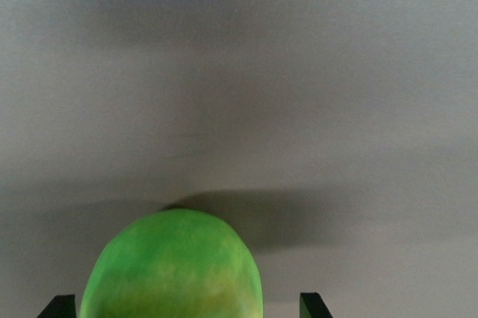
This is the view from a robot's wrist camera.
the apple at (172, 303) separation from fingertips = 20mm
